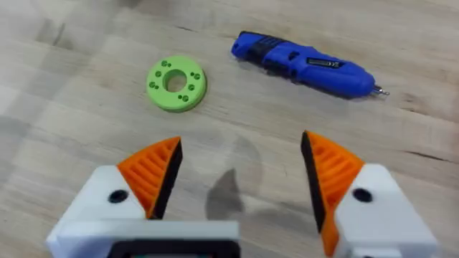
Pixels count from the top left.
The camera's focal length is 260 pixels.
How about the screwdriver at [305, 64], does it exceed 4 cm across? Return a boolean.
True
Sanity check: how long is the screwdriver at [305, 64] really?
24.0 cm
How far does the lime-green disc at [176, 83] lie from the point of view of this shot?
41.6 cm
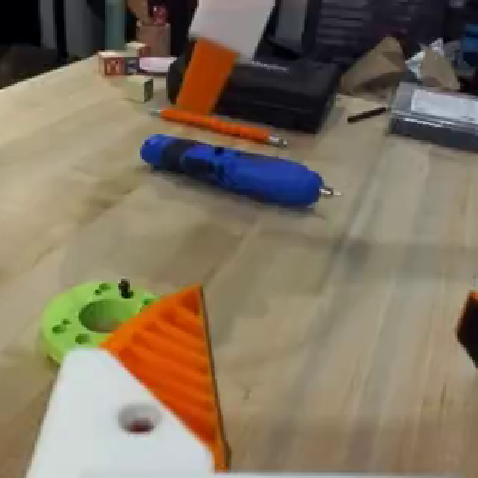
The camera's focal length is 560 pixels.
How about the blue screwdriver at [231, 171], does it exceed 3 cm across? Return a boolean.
True
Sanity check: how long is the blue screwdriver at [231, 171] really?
21.1 cm
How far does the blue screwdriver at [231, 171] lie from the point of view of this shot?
59.3 cm
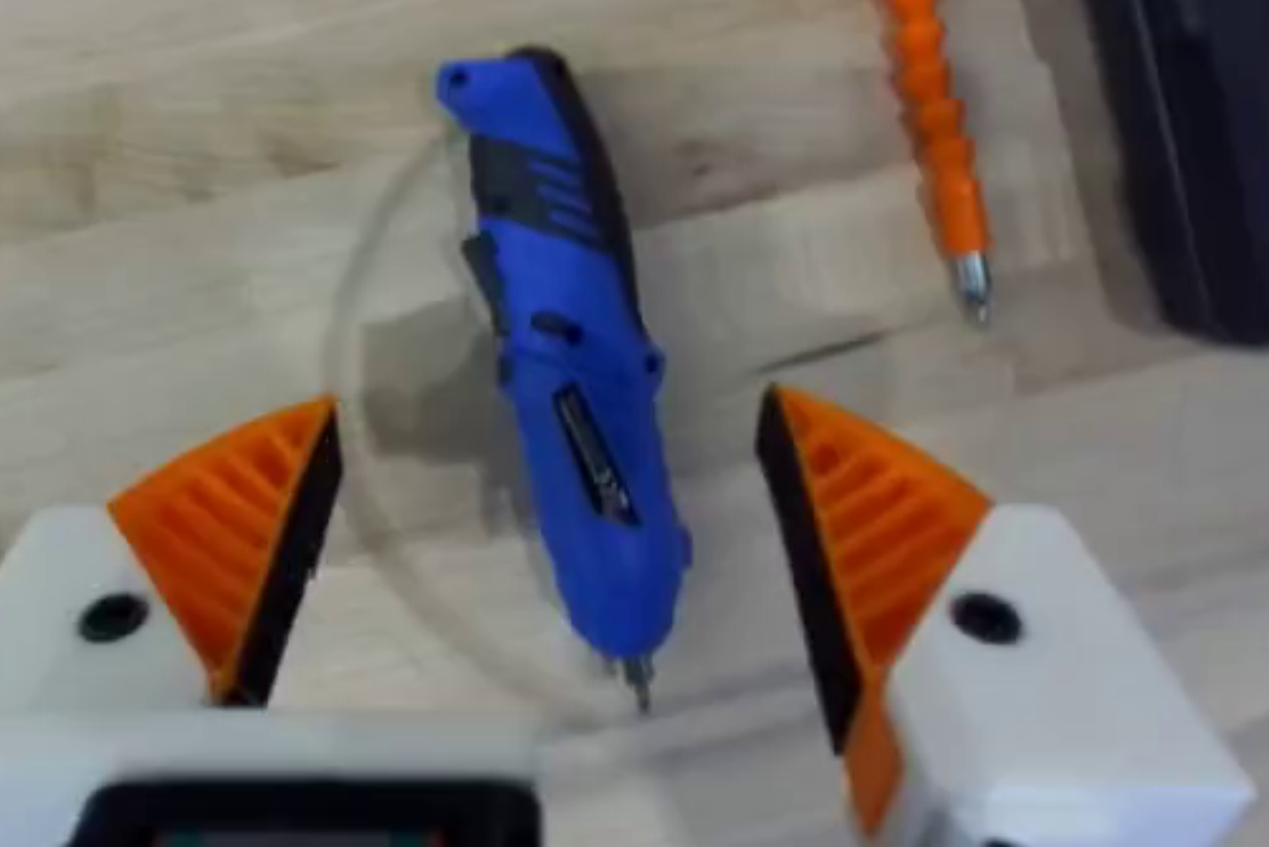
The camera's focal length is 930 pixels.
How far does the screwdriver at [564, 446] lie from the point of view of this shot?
30.4 cm
